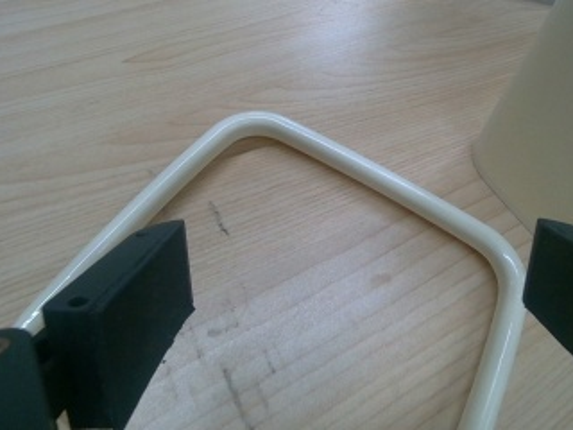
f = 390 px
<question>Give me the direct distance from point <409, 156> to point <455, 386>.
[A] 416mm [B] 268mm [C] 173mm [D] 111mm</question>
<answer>[D] 111mm</answer>
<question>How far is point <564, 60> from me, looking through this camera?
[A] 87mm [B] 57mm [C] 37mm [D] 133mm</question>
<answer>[D] 133mm</answer>
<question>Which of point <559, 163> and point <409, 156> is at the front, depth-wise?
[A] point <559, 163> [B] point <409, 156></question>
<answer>[A] point <559, 163></answer>
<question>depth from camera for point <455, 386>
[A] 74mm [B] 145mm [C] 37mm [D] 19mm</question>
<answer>[B] 145mm</answer>
